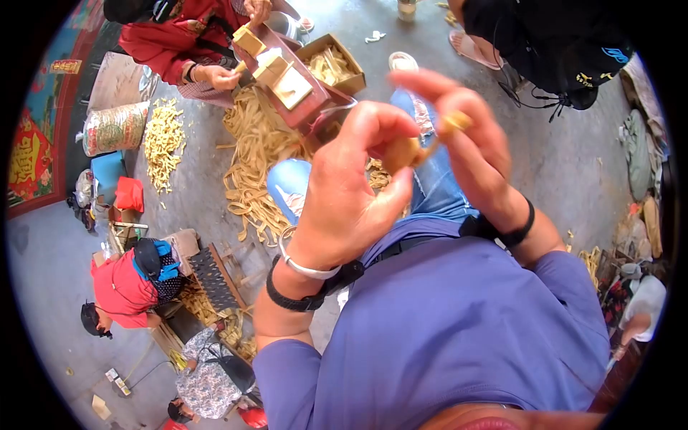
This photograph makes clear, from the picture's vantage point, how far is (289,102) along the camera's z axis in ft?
1.474

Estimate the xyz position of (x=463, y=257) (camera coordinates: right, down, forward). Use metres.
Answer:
(0.138, 0.053, 0.219)

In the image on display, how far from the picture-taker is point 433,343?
0.540 feet

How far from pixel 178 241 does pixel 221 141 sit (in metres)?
0.635

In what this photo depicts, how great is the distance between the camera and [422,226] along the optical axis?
0.391 meters

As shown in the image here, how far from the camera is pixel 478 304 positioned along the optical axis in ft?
0.566

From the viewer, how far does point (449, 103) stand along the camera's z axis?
12.6cm

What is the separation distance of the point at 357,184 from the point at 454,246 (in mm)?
191

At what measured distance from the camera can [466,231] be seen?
261mm

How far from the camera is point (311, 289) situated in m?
0.209

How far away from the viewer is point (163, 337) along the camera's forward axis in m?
1.226

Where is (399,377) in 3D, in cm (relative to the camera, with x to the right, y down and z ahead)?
(5.2, 14.8, 15.0)

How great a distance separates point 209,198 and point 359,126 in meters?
1.329

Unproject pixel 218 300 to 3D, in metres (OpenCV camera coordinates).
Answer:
(-0.602, 0.439, 0.898)

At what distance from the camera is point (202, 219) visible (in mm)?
1218

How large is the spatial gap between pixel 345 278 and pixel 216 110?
3.993ft

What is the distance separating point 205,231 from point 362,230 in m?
1.415
